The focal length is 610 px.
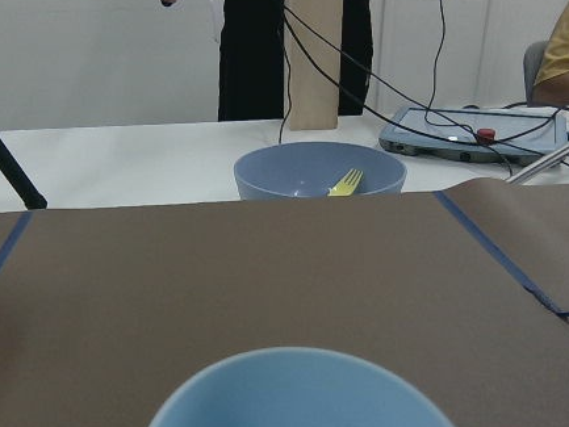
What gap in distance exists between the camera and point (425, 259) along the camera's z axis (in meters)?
0.490

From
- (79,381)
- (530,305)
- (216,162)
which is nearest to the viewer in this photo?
(79,381)

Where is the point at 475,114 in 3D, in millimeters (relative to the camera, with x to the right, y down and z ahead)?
(350, -181, 1167)

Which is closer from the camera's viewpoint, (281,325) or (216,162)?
(281,325)

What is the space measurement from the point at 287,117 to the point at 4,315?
0.869 metres

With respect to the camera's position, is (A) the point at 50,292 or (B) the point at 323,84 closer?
(A) the point at 50,292

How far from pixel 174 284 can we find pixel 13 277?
0.127 metres

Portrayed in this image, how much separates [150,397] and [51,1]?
7.161 feet

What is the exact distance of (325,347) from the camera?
382mm

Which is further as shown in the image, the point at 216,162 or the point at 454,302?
the point at 216,162

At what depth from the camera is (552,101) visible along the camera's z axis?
4.962 ft

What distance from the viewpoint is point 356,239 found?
0.522 metres

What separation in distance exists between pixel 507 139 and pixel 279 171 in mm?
442

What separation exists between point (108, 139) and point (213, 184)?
0.321 m

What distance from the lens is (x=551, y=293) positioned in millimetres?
442

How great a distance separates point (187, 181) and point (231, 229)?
0.418 m

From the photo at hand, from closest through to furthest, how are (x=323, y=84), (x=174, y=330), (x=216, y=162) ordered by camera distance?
(x=174, y=330) → (x=216, y=162) → (x=323, y=84)

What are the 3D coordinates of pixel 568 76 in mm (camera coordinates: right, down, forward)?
(658, -315, 1485)

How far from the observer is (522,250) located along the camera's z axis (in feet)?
1.654

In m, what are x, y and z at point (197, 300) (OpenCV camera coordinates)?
(-0.062, 0.062, 0.431)

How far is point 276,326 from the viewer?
40.1 centimetres

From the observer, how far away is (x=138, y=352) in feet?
1.225

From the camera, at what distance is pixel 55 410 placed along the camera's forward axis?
32.5 centimetres
